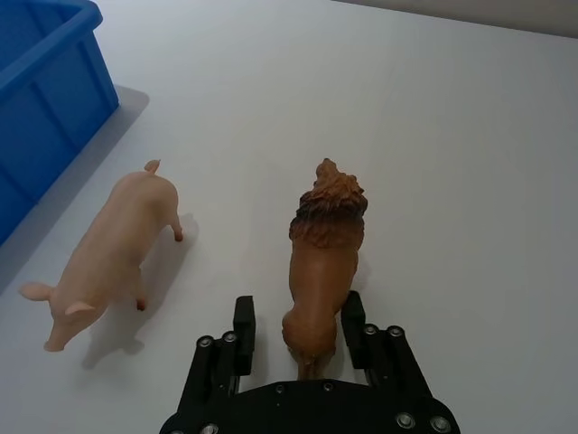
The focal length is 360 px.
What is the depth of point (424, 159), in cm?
25.9
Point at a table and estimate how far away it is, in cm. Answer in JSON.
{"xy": [451, 135], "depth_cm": 27.5}
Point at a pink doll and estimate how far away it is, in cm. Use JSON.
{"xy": [113, 248], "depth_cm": 15.6}
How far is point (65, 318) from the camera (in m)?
0.14
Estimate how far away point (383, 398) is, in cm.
10.6
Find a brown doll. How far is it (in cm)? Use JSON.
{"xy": [327, 244], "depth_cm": 15.1}
